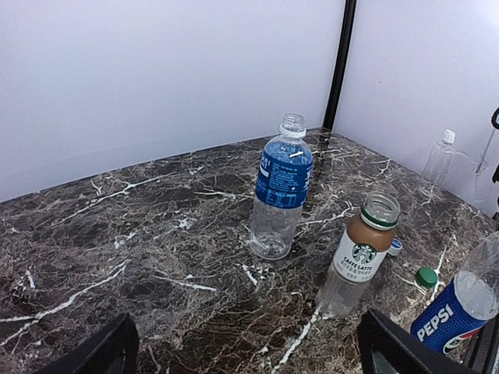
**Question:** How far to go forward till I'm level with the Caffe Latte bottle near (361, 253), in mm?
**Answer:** 130

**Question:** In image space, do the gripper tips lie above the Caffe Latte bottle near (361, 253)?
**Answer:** no

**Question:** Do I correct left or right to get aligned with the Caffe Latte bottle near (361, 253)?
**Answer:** right

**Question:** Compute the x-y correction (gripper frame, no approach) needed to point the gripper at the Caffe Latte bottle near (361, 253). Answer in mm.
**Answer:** right 112, down 69

